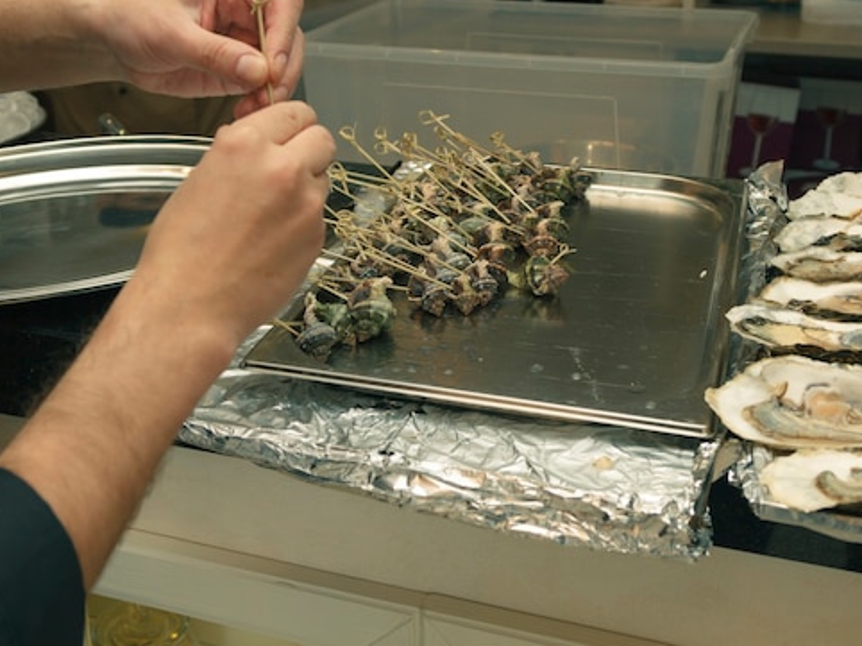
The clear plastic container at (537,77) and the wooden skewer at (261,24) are 569 millimetres apart.
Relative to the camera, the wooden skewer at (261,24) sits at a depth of 1021 millimetres.
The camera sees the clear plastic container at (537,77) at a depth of 1547 millimetres.
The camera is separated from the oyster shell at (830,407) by 943 millimetres.
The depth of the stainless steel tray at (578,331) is 1063 millimetres.
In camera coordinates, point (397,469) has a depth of 937 millimetres.
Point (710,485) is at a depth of 914 millimetres.
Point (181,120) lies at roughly 2073 millimetres from the camera.
